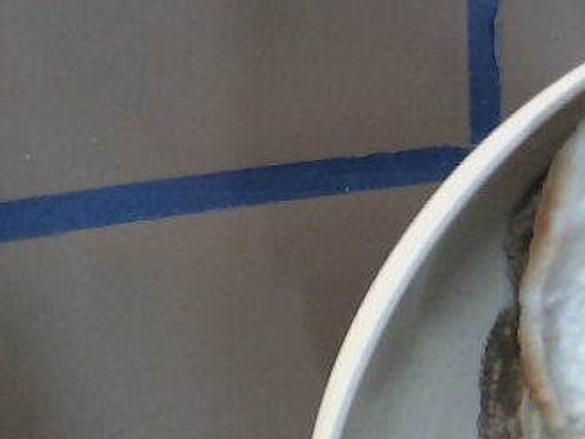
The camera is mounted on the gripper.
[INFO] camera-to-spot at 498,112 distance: 23.5 cm
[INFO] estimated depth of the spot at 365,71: 22.1 cm
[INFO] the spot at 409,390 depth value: 16.7 cm
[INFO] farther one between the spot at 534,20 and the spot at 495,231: the spot at 534,20
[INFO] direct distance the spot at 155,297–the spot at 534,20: 12.7 cm
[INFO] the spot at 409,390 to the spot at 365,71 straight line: 9.1 cm
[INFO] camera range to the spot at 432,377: 16.8 cm
